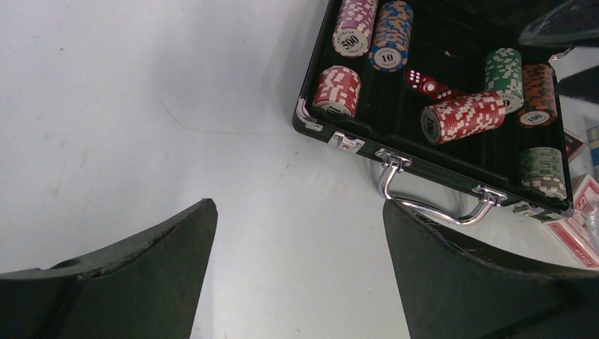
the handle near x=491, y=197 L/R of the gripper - Right.
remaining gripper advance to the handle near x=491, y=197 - 7.9 centimetres.
